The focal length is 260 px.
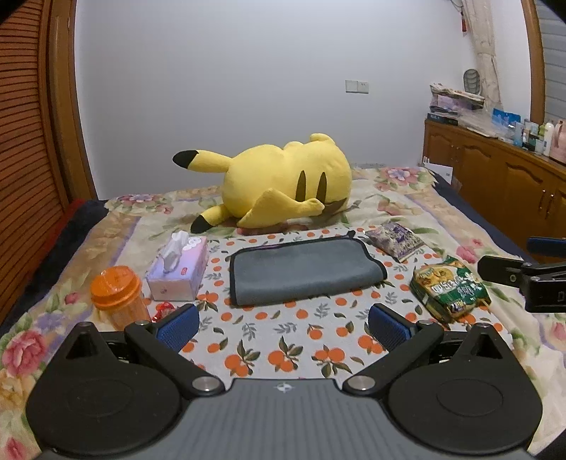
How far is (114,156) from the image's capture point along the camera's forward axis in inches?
61.07

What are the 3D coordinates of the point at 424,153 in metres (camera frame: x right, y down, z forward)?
(1.136, -0.747, 1.848)

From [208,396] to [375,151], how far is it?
6.712 ft

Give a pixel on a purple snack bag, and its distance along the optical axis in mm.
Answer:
[394, 239], 597 mm

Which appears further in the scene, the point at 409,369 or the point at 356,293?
the point at 356,293

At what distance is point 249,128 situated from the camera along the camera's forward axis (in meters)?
1.633

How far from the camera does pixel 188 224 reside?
810 millimetres

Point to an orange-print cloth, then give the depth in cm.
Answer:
(283, 340), 39.9 cm

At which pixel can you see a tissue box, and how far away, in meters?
(179, 271), 0.465 meters

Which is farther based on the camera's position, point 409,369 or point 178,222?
point 178,222

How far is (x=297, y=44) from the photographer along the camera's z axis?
4.479ft

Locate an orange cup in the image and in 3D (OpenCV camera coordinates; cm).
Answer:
(119, 297), at (-22.4, 7.1, 29.8)

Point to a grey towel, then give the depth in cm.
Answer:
[304, 271], 53.2 cm

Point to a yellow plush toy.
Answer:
[279, 184]

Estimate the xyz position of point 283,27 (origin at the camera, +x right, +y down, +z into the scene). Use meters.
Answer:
(-0.011, -1.423, 1.292)

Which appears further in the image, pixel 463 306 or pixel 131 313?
pixel 463 306

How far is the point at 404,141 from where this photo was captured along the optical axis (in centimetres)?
180.4

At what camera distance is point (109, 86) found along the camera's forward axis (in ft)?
4.181

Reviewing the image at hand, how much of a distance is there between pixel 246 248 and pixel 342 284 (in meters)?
0.256

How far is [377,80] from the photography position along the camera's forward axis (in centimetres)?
154.2

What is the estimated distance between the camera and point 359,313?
442 mm

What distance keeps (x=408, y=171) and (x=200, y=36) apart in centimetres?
151.7

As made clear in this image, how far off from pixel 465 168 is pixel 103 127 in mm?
2531
